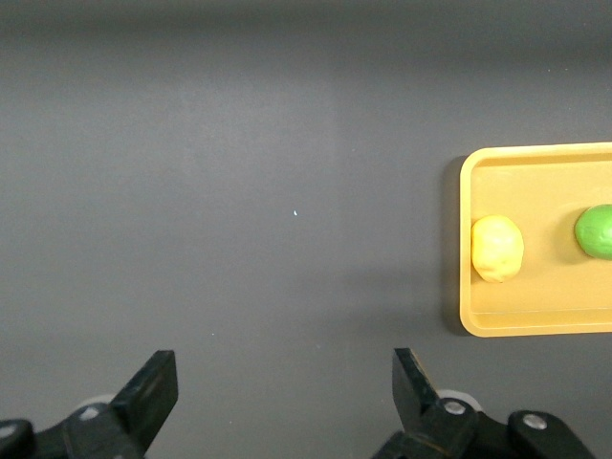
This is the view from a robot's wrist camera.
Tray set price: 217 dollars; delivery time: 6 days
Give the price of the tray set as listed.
217 dollars
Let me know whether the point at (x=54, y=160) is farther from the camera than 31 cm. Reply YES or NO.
YES
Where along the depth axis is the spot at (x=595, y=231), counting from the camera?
About 50 cm from the camera.
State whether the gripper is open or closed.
It is open.
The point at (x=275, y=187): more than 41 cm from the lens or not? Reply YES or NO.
YES
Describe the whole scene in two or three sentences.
A yellow tray sits at the right side of a plain gray surface, holding a yellow lemon-like item and a round green item. Two black gripper fingers reach in from the bottom edge of the photo. The rest of the surface is mostly empty, apart from a few tiny specks.
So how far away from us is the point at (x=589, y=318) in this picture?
It's roughly 53 cm from the lens.
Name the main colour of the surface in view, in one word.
Gray
